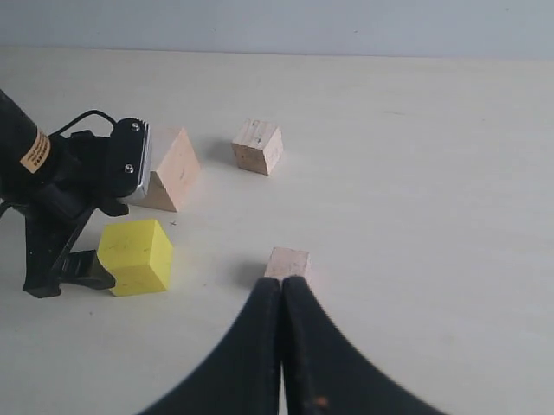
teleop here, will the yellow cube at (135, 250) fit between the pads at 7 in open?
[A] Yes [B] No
A
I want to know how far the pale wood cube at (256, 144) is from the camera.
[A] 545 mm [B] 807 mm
A
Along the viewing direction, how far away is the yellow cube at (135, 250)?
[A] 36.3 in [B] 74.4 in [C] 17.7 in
C
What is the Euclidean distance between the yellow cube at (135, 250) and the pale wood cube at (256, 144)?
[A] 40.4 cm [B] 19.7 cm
B
